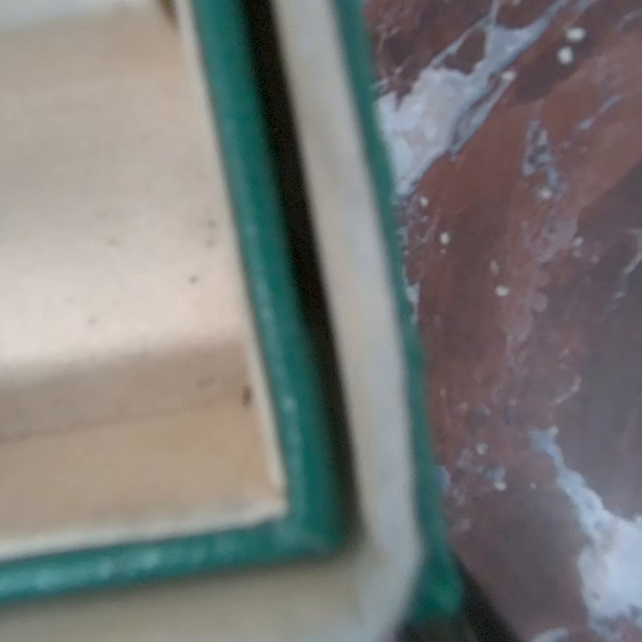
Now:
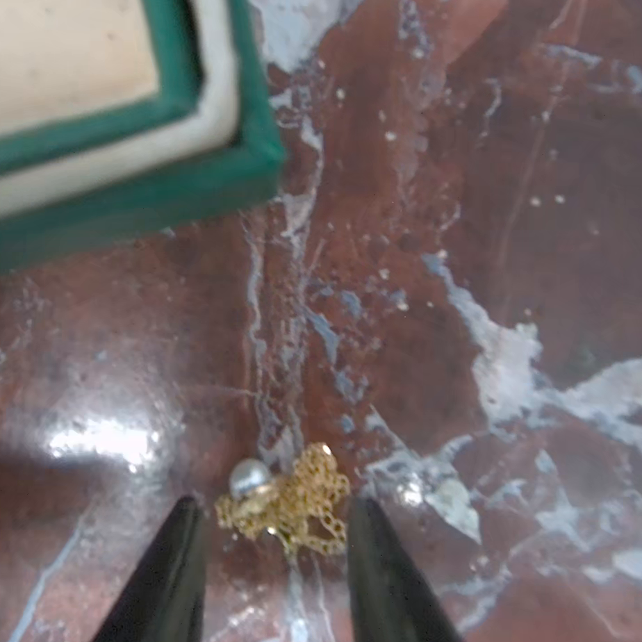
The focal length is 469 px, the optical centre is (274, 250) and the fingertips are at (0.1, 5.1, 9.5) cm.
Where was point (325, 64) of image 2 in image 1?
[428, 202]
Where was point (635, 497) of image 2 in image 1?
out of view
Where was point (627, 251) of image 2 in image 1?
out of view
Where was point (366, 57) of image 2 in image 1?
[480, 195]
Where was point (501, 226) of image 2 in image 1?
[629, 404]
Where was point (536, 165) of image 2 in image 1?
out of view
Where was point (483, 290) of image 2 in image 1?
[599, 474]
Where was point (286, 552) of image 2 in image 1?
out of view
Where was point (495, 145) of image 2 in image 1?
[632, 308]
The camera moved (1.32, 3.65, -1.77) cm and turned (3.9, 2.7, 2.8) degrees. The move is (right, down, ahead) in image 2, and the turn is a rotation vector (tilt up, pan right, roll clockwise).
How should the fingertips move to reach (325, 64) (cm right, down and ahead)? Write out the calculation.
Match in image 1: (428, 202)
Lens distortion: small
Without the rotation = (428, 202) rotated by (-3.9, -2.7, -2.8) degrees = (401, 228)
Parallax in y = 228 - 64 = 164 px
Pixels from centre = 228 - 250 = -22 px
Depth = (focal length * move down - pixels from centre * move ahead) / parallax = (469 * 3.65 - (-22) * (-1.77)) / 164 = (1711.85 - 38.94) / 164 = 1672.91 / 164 = 10.2 cm
Right of the camera: about 1.1 cm
Down from the camera: about -3.8 cm
Offset = (right, down, depth) - fingertips = (1.1, -3.8, 10.2) - (0.1, 5.1, 9.5) = (1.0, -8.9, 0.7) cm
Between the fingers? no
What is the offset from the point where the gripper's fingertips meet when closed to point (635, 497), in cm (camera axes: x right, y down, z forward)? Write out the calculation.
Match in image 1: out of view, so can't triangulate
Estimated depth: about 11.4 cm
Right of the camera: about 8.8 cm
Down from the camera: about 5.6 cm
Offset = (right, down, depth) - fingertips = (8.8, 5.6, 11.4) - (0.1, 5.1, 9.5) = (8.7, 0.5, 1.9) cm
Between the fingers? no
